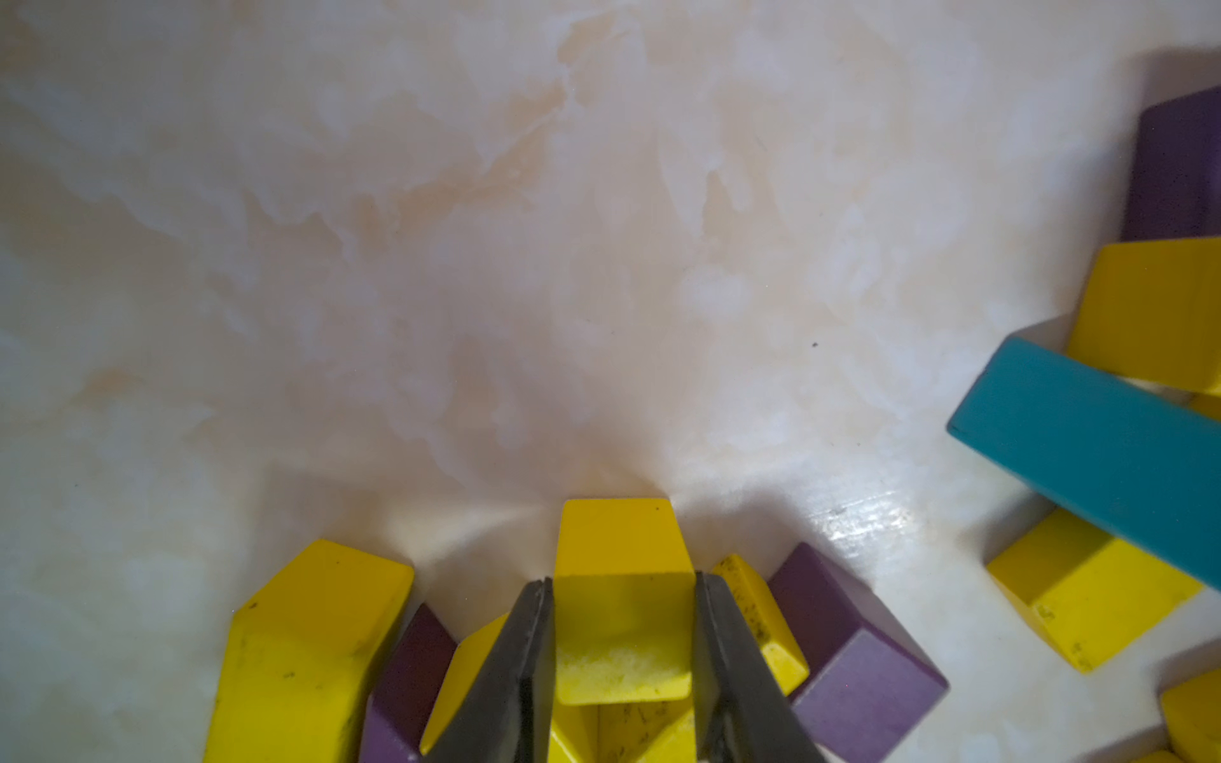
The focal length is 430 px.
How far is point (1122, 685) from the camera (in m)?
0.134
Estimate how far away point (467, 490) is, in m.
0.115
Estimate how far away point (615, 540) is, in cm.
9.7
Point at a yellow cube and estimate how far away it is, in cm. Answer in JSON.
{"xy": [1091, 592], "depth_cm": 11.0}
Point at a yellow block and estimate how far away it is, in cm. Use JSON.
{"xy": [311, 629], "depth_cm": 9.3}
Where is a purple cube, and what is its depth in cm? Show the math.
Location: (396, 713)
Edges: (378, 679), (436, 696)
Size in pixels = sqrt((436 - 378)**2 + (696 - 679)**2) = 60 px
True size ~ 1.5 cm
Depth = focal length * true size / size in pixels = 430 * 1.5 / 60 = 10.8 cm
